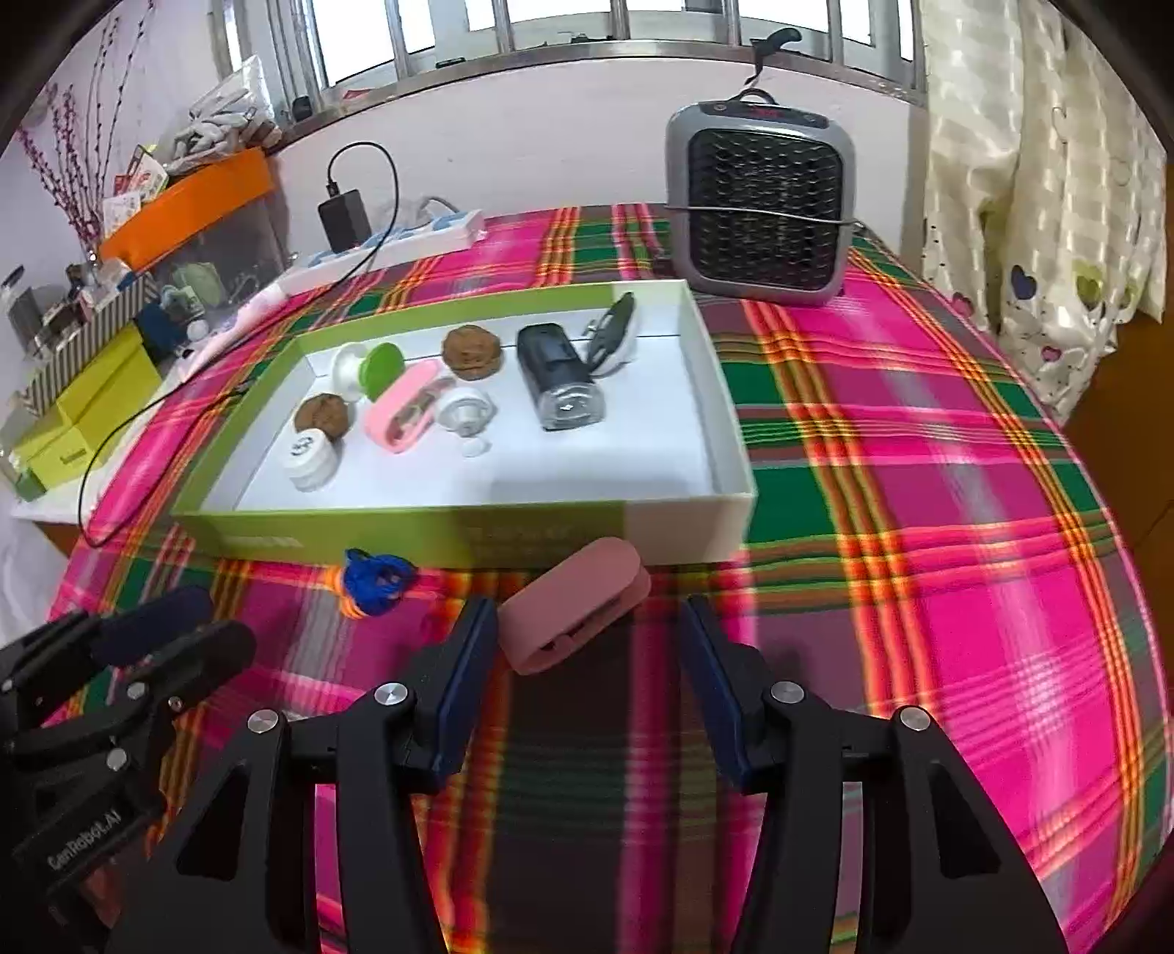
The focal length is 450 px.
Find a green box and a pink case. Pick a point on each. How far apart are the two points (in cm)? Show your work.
Green box: at (412, 533), depth ≈ 13.6 cm
Pink case: at (574, 605), depth ≈ 11.7 cm
Difference across the image ≈ 5.5 cm
Depth difference = 13.6 − 11.7 = 1.9 cm
Straight-line distance = √(difference across the image² + depth difference²) = √(5.5² + 1.9²) = 5.8 cm
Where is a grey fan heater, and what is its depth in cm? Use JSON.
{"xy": [759, 201], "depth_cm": 20.5}
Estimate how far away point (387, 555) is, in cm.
14.5
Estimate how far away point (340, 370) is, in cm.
20.9
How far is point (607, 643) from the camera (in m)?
0.133
